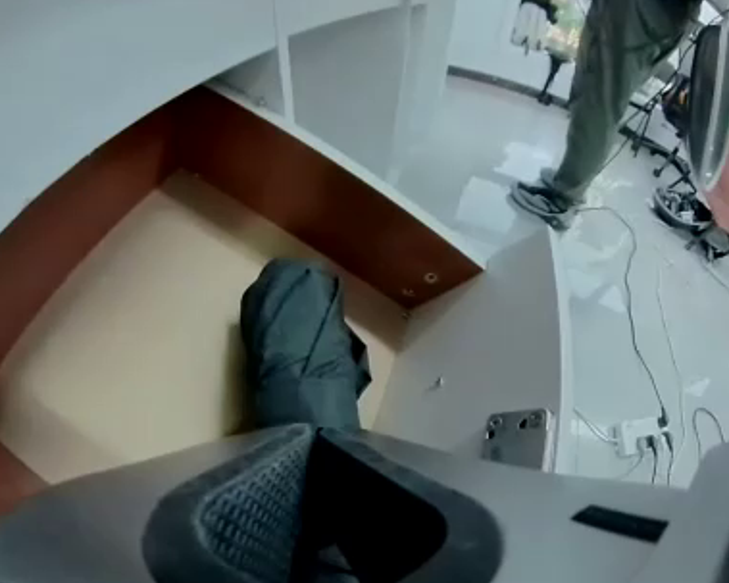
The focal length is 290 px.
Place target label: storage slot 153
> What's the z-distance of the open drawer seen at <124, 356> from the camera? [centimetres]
Around 15.8 centimeters.
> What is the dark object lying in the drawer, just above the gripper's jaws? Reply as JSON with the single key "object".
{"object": "folded umbrella"}
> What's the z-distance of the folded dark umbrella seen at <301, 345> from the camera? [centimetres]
Around 14.9 centimeters.
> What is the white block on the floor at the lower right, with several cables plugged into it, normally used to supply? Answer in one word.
Electricity
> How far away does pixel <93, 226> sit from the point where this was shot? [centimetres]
Around 15.3 centimeters.
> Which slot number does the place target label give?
Slot 153
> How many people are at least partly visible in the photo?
One person
